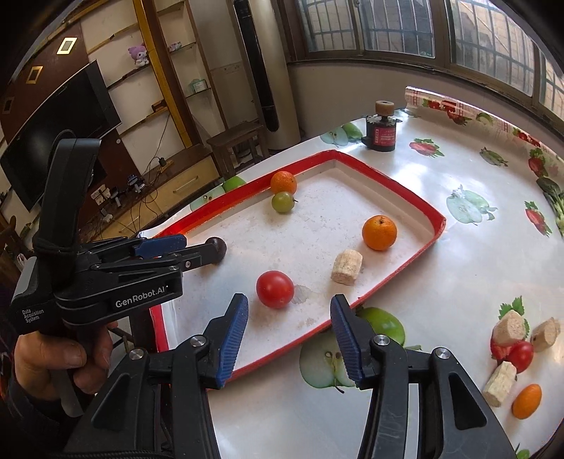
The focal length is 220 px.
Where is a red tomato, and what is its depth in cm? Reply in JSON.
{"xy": [275, 287], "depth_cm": 17.2}
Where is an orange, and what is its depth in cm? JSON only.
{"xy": [379, 230], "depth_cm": 19.3}
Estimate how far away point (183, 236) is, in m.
0.208
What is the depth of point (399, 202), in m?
0.240
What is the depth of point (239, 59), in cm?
143.8
